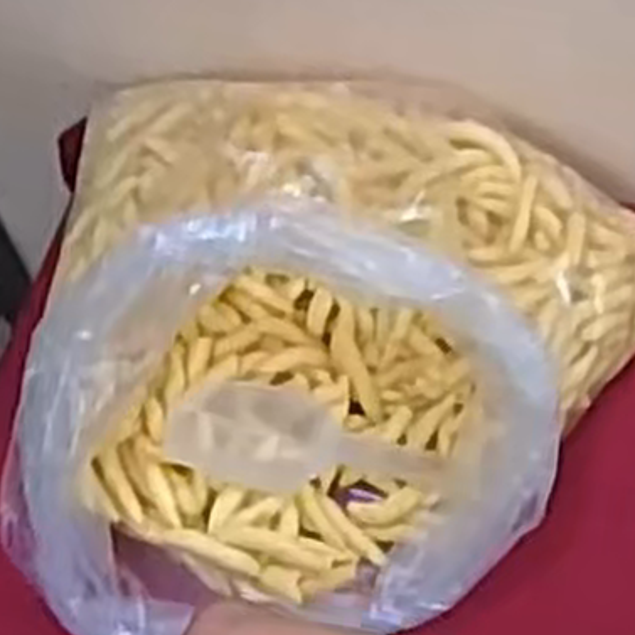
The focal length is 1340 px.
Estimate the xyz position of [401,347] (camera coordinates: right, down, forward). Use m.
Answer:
(0.046, 0.017, 0.729)

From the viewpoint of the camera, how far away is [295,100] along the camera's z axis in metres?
0.743

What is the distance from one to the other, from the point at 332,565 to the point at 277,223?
0.639 ft

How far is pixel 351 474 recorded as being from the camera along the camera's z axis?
72.5cm

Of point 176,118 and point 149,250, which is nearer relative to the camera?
point 149,250

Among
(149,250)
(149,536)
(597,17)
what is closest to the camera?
(149,250)

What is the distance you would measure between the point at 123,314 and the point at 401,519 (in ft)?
0.624

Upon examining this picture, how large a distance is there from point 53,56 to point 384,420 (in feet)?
1.003

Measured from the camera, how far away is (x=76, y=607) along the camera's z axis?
0.659 meters

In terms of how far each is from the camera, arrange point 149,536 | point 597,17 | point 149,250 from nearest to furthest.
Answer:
point 149,250 < point 149,536 < point 597,17

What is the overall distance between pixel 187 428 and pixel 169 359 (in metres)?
0.038

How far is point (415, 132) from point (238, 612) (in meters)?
0.398

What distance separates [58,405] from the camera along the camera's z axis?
24.70 inches

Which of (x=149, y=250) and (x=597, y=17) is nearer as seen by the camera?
(x=149, y=250)

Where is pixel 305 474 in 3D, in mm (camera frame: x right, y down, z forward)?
(-6, 84, 712)

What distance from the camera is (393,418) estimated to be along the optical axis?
0.731m

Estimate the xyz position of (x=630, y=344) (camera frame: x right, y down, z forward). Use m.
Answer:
(0.171, 0.015, 0.725)

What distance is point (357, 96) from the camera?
2.456 ft

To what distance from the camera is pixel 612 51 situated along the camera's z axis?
0.809m

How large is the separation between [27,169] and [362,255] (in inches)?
15.19

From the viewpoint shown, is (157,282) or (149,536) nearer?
(157,282)

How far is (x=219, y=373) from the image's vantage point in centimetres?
71.3

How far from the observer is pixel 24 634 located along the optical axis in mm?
733
